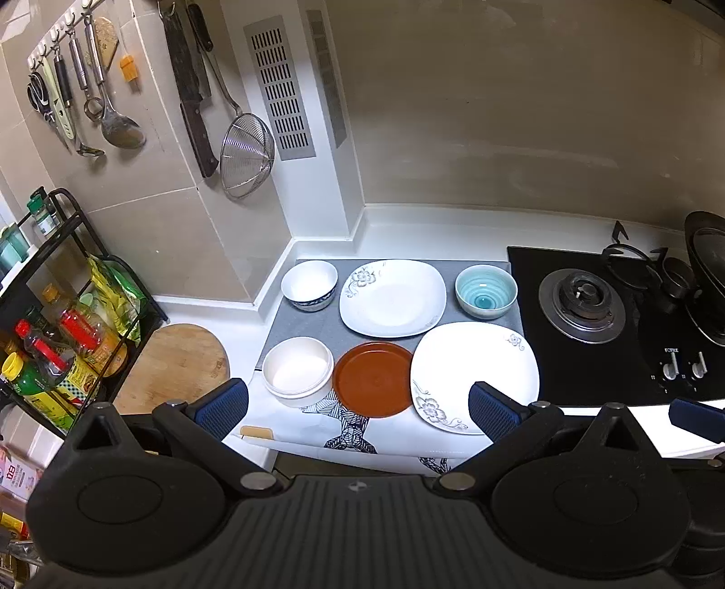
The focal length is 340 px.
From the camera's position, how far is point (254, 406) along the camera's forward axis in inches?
22.24

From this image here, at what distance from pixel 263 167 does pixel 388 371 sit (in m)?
0.43

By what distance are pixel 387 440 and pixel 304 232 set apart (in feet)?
1.70

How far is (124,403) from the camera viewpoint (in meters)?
0.58

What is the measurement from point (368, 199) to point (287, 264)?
10.78 inches

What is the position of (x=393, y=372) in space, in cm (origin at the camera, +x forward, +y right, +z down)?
(56.8, 5.7, 11.6)

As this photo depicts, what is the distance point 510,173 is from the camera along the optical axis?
705 millimetres

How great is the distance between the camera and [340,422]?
51.9 centimetres

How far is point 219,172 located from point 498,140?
582 millimetres

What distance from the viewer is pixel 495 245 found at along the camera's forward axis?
0.76 m

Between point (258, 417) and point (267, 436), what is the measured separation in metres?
0.04

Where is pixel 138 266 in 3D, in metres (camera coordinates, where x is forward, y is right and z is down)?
(0.659, -0.504, -0.084)

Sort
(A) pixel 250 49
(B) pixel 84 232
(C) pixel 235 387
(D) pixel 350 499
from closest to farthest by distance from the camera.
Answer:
1. (D) pixel 350 499
2. (C) pixel 235 387
3. (A) pixel 250 49
4. (B) pixel 84 232

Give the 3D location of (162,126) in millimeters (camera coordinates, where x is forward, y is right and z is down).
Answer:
(393, -291, -262)

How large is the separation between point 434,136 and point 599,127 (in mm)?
395

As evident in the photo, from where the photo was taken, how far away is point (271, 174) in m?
0.69

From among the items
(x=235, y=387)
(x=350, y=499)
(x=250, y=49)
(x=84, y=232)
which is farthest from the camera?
(x=84, y=232)

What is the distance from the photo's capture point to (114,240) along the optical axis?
23.78 inches

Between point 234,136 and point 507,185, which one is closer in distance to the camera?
point 234,136

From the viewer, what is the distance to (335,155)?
2.153 ft

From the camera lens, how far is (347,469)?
19.25 inches

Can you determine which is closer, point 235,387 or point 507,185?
point 235,387

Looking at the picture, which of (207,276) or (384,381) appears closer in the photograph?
(384,381)
